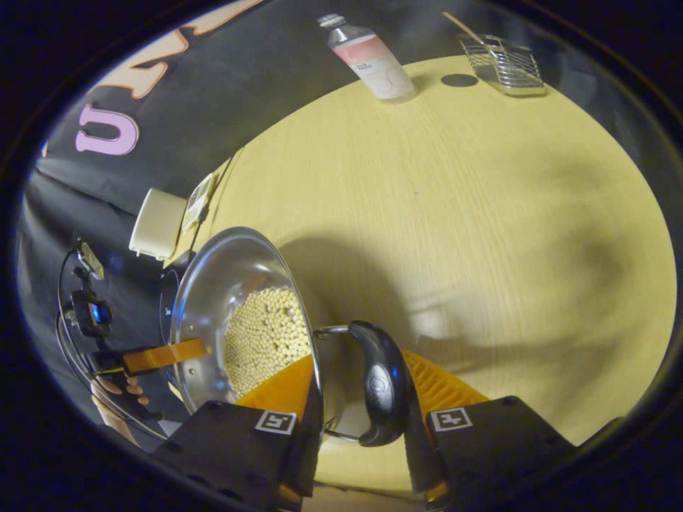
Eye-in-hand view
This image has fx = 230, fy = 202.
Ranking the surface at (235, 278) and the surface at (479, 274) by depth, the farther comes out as the surface at (235, 278).
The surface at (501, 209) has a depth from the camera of 6.2 inches.
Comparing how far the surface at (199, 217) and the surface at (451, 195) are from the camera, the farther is the surface at (199, 217).
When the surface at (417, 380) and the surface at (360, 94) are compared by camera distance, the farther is the surface at (360, 94).
